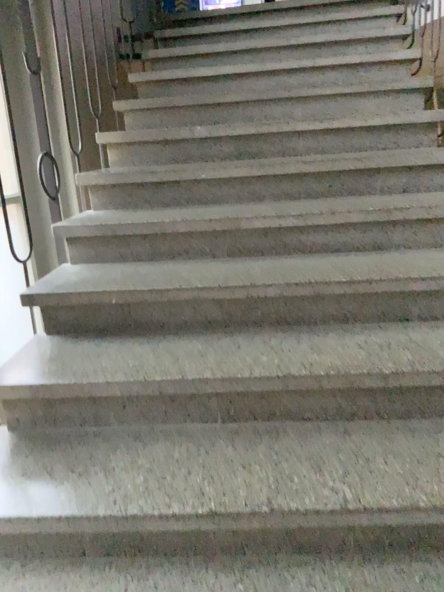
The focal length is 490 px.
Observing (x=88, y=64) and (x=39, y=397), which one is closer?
(x=39, y=397)

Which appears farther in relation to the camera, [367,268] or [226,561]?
[367,268]

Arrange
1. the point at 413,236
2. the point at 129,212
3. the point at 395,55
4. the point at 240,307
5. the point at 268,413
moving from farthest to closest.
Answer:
the point at 395,55 > the point at 129,212 > the point at 413,236 > the point at 240,307 > the point at 268,413

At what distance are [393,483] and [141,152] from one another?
1.84 metres

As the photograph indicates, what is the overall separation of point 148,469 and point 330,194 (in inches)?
53.3

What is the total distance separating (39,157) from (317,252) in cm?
112

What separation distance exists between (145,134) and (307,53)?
113cm

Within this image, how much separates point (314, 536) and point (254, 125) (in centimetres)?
192

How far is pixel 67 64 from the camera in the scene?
2879 millimetres

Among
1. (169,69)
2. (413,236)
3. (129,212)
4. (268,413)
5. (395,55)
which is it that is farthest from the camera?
(169,69)

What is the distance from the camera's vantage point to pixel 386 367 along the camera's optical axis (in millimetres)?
1312

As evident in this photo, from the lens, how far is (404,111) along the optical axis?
2297 millimetres

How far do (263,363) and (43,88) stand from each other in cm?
132

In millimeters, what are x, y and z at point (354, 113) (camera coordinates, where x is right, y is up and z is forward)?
(632, 839, 2352)

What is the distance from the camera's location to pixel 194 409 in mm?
1366

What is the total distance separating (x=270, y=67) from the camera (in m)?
2.74

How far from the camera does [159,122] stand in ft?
8.32

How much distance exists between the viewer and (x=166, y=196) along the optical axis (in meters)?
2.13

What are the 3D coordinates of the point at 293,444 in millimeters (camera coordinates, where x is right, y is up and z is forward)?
(189, -401, 1282)

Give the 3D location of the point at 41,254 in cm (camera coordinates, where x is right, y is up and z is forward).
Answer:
(-83, 16, 230)

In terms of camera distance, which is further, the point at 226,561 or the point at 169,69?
the point at 169,69

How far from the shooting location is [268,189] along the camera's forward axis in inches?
83.9

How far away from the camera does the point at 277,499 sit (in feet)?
3.50
